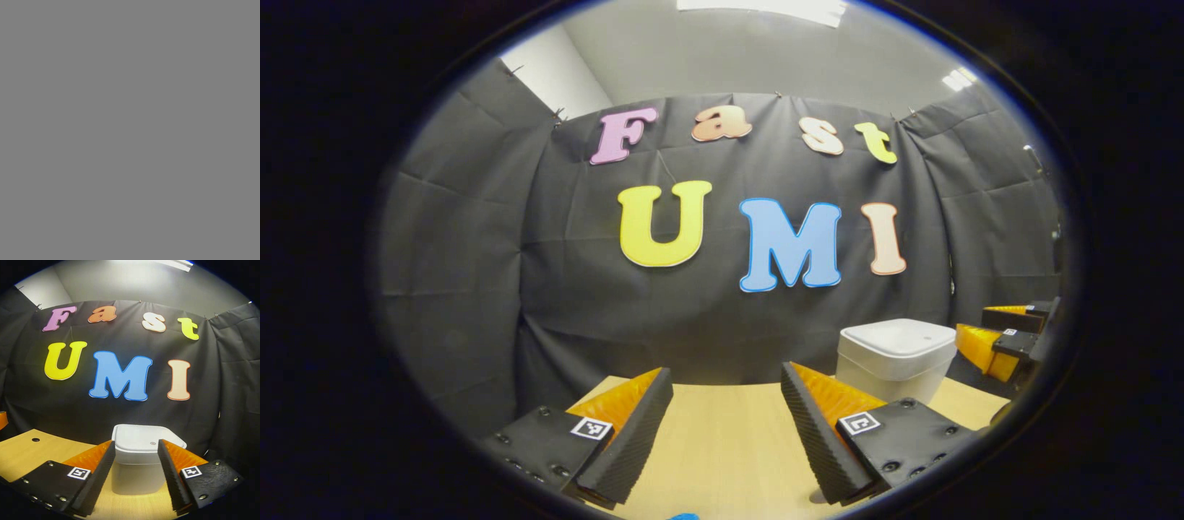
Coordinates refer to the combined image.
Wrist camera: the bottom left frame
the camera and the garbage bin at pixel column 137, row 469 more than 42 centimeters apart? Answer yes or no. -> no
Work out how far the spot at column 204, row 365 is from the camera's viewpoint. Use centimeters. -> 72 centimeters
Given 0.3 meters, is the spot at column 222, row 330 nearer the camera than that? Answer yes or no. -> no
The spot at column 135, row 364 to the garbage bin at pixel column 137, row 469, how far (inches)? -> 24 inches
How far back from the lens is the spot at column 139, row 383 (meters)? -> 0.67 meters
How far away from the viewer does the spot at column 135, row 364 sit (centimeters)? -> 67 centimeters
